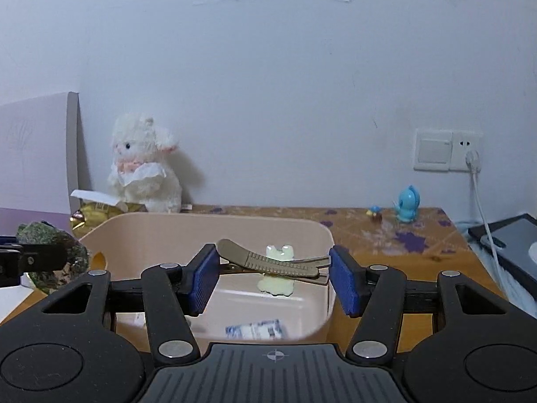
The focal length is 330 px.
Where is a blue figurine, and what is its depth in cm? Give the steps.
Position in the image: (408, 205)
Opposite edges: (402, 222), (411, 185)
Size in pixels = √((411 − 402)² + (222 − 185)²) = 38 px
True size ≈ 7.6 cm
Depth = focal length × true size / size in pixels = 330 × 7.6 / 38 = 66.0 cm
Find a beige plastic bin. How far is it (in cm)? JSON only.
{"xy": [126, 244], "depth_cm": 42.6}
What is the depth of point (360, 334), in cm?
6.3
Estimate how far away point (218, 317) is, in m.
0.391
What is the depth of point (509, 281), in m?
0.484
